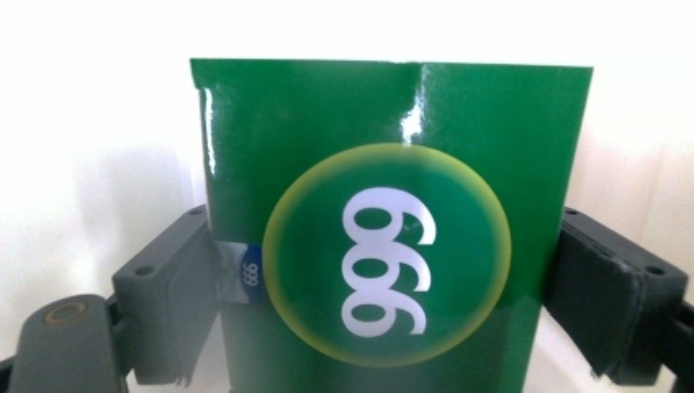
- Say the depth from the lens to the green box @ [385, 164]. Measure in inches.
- Its depth is about 2.7 inches.
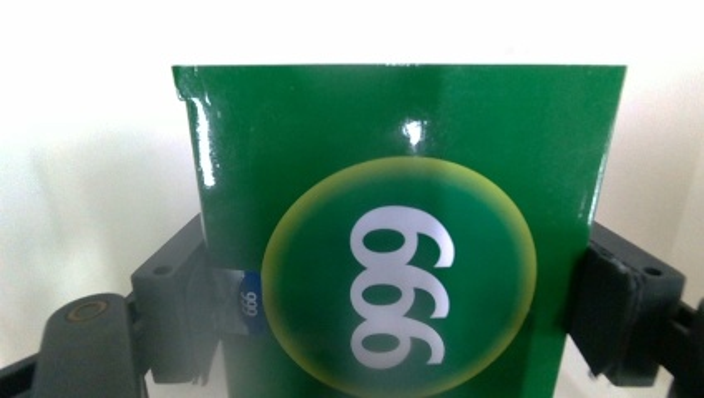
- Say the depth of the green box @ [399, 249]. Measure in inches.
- Its depth is about 2.8 inches.
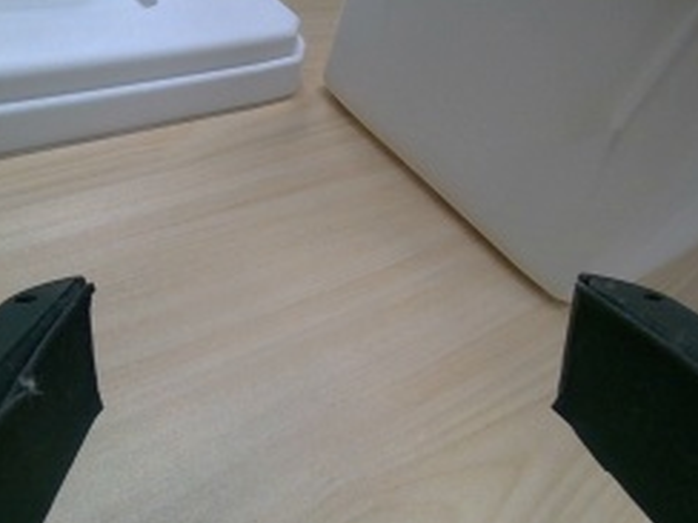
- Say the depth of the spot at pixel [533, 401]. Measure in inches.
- Its depth is about 9.0 inches.
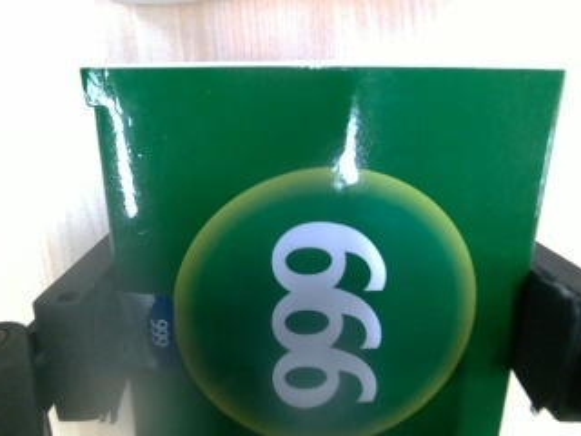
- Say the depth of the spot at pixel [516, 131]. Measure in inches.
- Its depth is about 2.7 inches.
